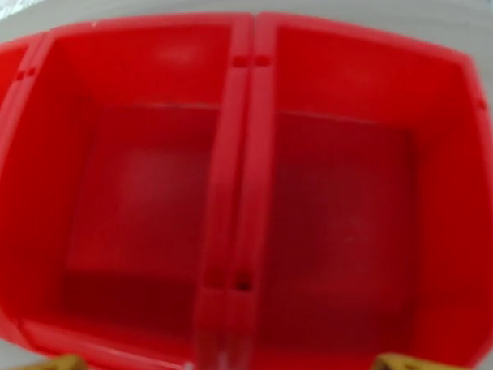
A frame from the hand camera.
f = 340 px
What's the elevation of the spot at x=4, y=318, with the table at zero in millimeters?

54

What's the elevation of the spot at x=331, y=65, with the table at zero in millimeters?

54

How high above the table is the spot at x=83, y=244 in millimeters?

0

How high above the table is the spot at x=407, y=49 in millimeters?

76

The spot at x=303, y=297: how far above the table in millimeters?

0

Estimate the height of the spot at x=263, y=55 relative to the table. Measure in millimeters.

81

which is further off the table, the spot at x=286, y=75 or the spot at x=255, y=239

spot at x=255, y=239

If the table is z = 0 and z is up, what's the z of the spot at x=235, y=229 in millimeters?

79

